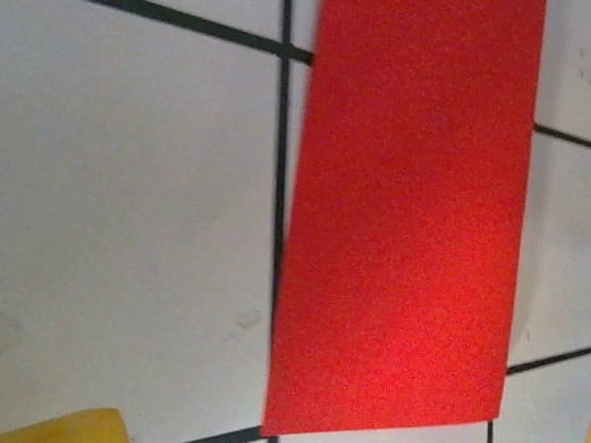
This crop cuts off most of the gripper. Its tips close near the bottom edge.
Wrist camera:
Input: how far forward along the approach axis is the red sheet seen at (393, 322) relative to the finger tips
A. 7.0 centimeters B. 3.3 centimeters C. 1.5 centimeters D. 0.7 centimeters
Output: A.
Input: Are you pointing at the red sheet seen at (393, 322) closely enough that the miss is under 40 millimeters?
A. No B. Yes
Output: B.
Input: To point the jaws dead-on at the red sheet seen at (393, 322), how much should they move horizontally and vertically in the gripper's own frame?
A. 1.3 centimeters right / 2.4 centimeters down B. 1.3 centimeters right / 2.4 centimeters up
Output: A.
